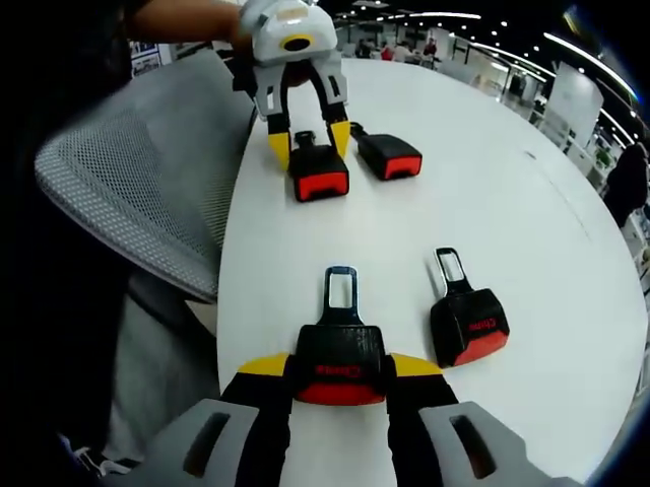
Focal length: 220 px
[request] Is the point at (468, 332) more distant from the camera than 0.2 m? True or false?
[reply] False.
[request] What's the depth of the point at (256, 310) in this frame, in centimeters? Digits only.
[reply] 14.7
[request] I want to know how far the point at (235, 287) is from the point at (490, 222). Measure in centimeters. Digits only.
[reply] 26.4
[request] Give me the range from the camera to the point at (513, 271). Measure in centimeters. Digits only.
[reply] 15.9
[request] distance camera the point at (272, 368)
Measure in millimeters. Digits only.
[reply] 85
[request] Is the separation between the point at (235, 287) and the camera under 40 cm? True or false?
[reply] True.
